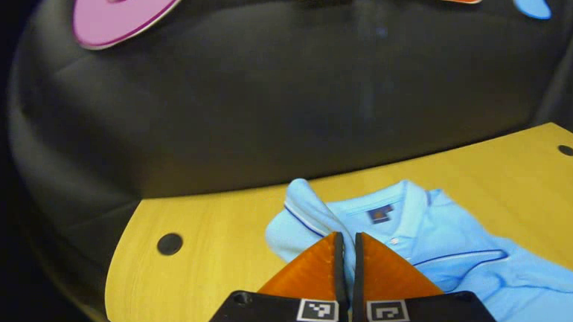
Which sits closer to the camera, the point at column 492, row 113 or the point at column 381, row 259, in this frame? The point at column 381, row 259.
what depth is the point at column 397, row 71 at Roughly 29.6 cm.
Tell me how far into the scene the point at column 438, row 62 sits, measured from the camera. Roughly 28.2 cm.
